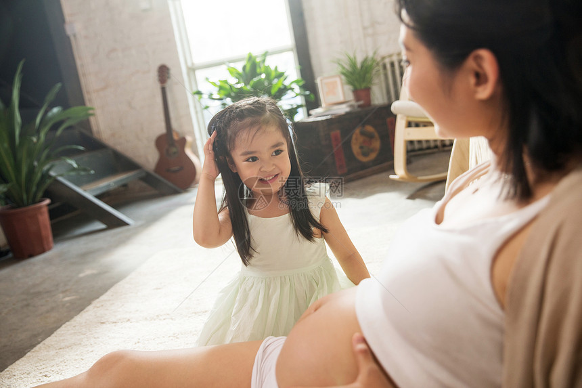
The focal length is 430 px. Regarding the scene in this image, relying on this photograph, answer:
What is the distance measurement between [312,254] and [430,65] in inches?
21.6

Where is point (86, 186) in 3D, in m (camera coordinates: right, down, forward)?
(-1.40, -0.05, 2.99)

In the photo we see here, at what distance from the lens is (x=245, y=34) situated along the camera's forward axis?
3.30m

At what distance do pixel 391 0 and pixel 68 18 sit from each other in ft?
9.07

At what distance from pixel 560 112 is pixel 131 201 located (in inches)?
144

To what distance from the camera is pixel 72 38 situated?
3.84 meters

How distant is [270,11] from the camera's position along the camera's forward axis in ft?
11.1

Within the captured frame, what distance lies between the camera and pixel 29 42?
149 inches

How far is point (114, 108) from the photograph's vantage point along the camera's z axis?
3918mm

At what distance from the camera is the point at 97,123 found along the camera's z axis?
3949 millimetres

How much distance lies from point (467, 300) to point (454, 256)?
0.04 metres

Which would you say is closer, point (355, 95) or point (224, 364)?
point (224, 364)

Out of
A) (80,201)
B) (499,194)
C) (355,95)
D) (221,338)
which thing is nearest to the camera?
(499,194)

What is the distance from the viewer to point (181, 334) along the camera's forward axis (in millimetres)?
1131

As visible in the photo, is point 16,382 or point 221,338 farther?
point 16,382

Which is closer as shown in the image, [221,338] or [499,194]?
[499,194]

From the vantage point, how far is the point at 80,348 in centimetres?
115

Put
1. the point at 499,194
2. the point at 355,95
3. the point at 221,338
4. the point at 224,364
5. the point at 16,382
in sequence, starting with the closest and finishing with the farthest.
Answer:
the point at 499,194, the point at 224,364, the point at 221,338, the point at 16,382, the point at 355,95

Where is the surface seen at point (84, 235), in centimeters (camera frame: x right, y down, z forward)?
(-125, 25, 262)

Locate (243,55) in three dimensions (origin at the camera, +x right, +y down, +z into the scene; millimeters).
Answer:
(-399, -1162, 3639)

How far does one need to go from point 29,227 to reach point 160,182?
1.32 metres

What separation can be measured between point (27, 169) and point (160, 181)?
4.20ft

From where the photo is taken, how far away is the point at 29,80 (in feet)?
12.5
